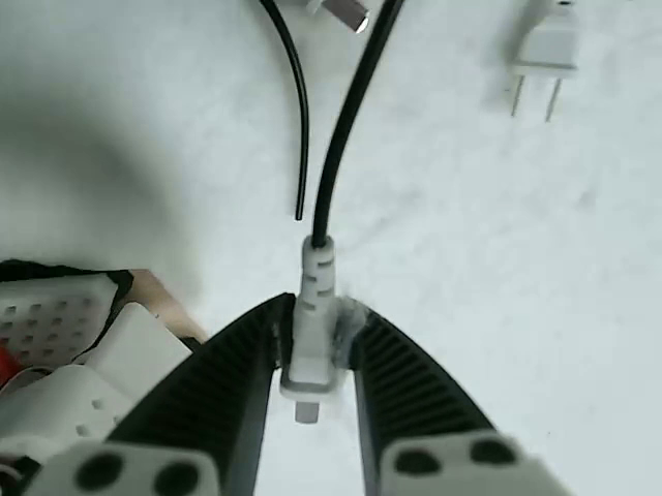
Verify: the table at column 497, row 259 has smaller depth from the camera than the white plug at column 307, row 357. Yes or no?
Answer: no
How much farther off is point column 480, row 371 than point column 404, row 113?
Answer: 2.3 in
Which one's nearer, point column 311, row 198 or point column 475, row 351?
Answer: point column 311, row 198
What is the depth value of point column 542, row 390?
Answer: 9.8 in
Find the distance between point column 262, row 87 and the camera.
Answer: 7.0 in
For this image, is point column 145, row 292 less than 12 in away from the camera? Yes or no?
Answer: yes
